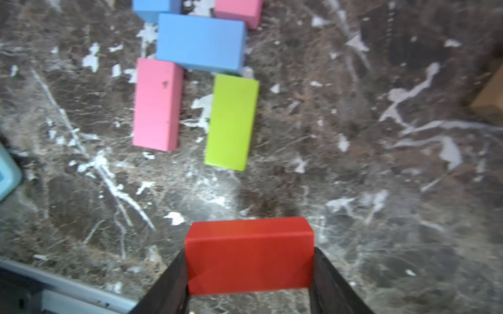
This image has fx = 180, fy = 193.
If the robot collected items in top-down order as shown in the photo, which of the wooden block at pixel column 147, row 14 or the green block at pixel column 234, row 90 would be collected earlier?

the wooden block

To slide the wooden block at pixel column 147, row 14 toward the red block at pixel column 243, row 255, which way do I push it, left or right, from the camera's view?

right

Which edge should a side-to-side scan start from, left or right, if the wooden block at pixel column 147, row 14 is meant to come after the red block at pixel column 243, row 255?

right

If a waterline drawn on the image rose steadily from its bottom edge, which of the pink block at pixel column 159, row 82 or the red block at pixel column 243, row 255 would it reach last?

the pink block

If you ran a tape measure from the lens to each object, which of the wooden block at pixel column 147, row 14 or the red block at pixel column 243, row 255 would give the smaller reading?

the red block

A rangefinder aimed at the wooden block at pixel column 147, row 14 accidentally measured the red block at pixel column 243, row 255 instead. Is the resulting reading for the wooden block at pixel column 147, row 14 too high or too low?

too low

